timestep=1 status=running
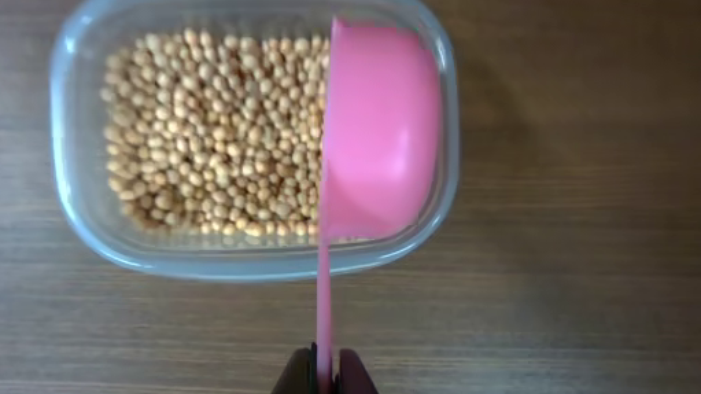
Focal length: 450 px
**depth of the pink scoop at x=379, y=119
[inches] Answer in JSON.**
{"answer_in": 4.6}

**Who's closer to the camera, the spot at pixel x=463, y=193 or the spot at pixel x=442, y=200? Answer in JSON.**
{"answer": "spot at pixel x=442, y=200"}

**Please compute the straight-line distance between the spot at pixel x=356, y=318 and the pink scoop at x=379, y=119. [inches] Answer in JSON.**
{"answer_in": 6.4}

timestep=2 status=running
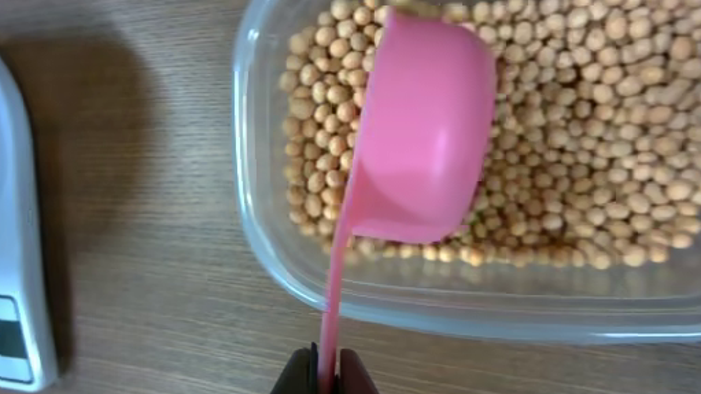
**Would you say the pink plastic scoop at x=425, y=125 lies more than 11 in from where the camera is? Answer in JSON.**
{"answer": false}

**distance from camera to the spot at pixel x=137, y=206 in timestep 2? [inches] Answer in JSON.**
{"answer_in": 9.3}

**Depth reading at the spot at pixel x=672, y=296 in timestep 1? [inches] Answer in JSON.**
{"answer_in": 11.0}

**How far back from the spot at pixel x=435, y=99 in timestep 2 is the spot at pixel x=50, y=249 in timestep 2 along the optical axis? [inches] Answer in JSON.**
{"answer_in": 5.2}

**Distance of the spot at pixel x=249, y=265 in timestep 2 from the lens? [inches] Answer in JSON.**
{"answer_in": 8.8}

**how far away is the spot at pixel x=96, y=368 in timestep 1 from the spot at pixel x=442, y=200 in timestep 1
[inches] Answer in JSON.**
{"answer_in": 8.1}

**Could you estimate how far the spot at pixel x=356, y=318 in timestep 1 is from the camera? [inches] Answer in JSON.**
{"answer_in": 9.9}

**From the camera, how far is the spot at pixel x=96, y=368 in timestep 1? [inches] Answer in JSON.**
{"answer_in": 9.2}

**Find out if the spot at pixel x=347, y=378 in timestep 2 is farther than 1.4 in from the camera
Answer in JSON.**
{"answer": true}

